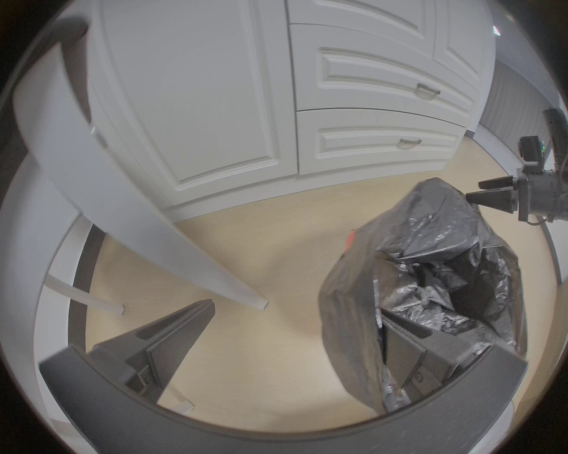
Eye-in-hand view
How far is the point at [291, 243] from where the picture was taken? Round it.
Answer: 41 cm
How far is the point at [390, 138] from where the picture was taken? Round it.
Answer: 37 cm
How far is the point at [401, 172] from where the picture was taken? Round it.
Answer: 51 cm
